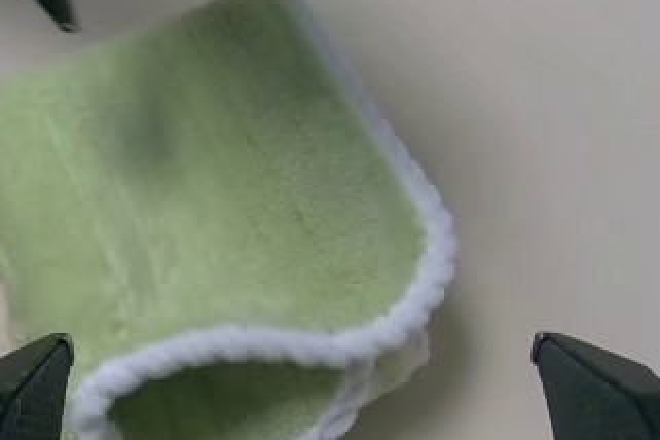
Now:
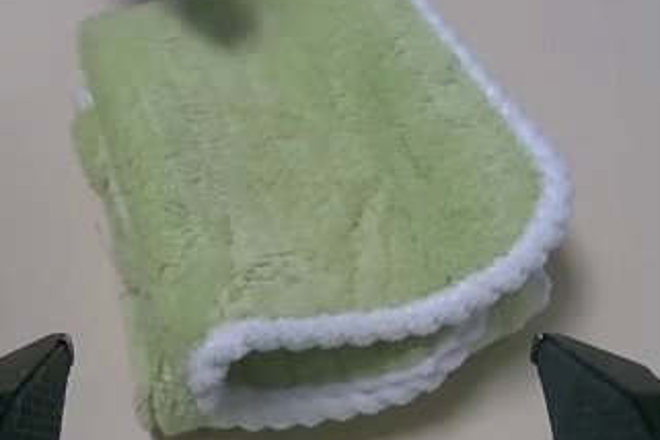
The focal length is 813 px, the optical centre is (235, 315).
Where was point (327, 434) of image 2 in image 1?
out of view
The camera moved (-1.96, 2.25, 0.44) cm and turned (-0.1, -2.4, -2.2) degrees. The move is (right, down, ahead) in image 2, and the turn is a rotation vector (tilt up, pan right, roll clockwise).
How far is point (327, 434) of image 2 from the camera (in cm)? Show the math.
In image 1: out of view, so can't triangulate
Estimated depth ≈ 23.2 cm
